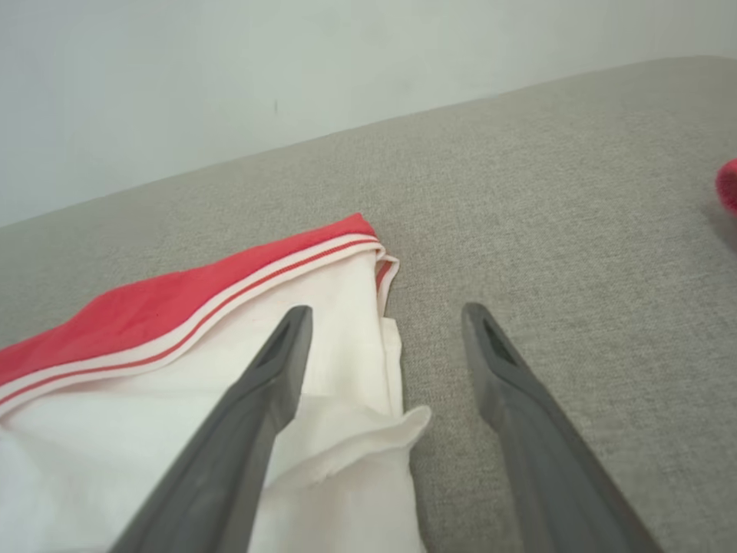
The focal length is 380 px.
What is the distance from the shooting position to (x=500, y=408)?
3.02 inches

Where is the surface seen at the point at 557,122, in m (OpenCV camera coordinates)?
(0.131, -0.107, 0.257)

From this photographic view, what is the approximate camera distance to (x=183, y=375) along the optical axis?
0.156m

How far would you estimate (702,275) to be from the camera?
5.29 inches

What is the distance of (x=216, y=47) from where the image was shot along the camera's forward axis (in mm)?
487

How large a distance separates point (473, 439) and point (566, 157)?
179 millimetres

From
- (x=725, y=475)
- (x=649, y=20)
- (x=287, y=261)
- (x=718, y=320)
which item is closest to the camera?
(x=725, y=475)

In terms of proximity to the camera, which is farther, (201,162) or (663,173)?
(201,162)

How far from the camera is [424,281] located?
17.0 cm

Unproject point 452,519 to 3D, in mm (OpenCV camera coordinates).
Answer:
(24, 70, 101)

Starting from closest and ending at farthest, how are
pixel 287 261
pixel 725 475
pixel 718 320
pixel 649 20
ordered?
1. pixel 725 475
2. pixel 718 320
3. pixel 287 261
4. pixel 649 20

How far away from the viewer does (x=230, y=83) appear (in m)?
0.510

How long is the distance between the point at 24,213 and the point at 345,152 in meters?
0.604

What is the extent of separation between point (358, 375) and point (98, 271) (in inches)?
8.21

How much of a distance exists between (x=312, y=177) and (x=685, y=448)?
26.1 cm

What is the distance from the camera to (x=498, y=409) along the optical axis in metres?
0.078

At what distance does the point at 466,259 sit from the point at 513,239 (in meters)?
0.025

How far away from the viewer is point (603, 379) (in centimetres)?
11.7

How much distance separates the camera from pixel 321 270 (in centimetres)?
17.3

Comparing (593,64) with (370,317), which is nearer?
(370,317)

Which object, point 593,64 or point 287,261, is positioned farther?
point 593,64

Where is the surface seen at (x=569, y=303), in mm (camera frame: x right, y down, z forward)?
(79, 10, 141)

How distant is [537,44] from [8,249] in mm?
591
